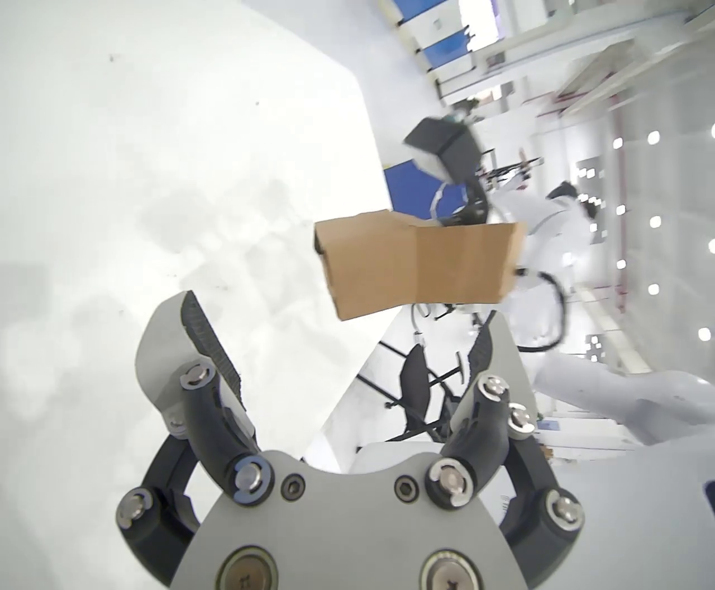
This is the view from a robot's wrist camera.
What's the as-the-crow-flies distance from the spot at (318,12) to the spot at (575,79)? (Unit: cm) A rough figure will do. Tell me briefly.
About 613 centimetres apart.
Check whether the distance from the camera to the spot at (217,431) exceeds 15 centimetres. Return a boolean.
False
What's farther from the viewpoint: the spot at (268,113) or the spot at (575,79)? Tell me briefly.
Probably the spot at (575,79).
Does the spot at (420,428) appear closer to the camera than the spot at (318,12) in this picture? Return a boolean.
True
